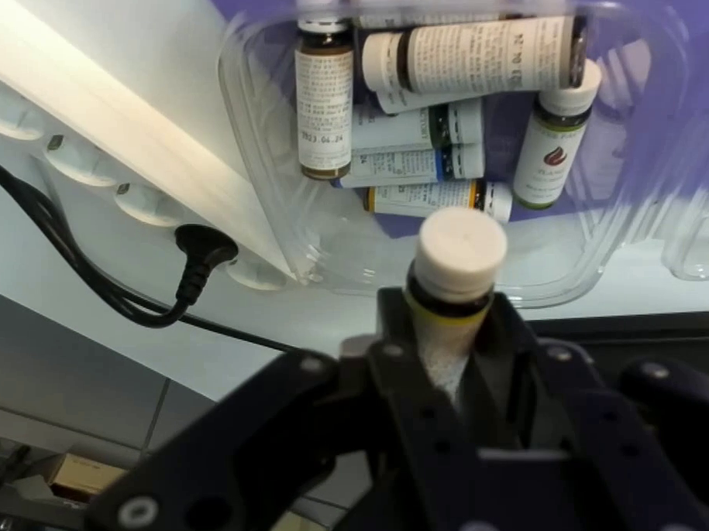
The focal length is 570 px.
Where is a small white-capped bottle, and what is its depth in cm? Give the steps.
Position in the image: (460, 254)
Edges: (405, 288), (486, 313)
Size in the image = √((486 − 405)² + (313 − 288)²) = 85 px
Physical size ≈ 2.1 cm
Depth = focal length × physical size / size in the image = 570 × 2.1 / 85 = 14.1 cm
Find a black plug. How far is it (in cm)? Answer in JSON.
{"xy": [209, 248], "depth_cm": 34.0}
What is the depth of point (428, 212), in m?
0.31
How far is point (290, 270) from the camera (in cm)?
34.1
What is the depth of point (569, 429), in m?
0.10
